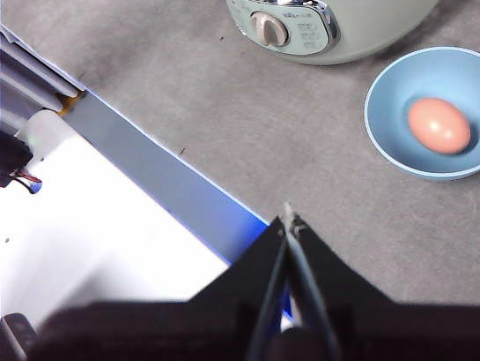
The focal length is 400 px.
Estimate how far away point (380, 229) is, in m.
0.355
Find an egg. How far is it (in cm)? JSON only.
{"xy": [439, 126], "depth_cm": 34.1}
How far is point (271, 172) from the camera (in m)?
0.409
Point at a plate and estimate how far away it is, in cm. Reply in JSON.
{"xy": [387, 96], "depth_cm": 36.6}
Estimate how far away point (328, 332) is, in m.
0.075
